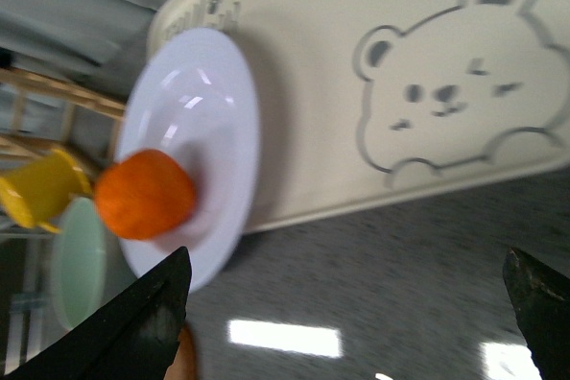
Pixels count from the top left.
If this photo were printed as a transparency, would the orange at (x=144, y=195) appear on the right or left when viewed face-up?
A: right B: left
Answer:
B
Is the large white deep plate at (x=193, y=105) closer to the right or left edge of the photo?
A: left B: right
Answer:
A
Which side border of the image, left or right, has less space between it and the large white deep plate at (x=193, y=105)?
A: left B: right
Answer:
A
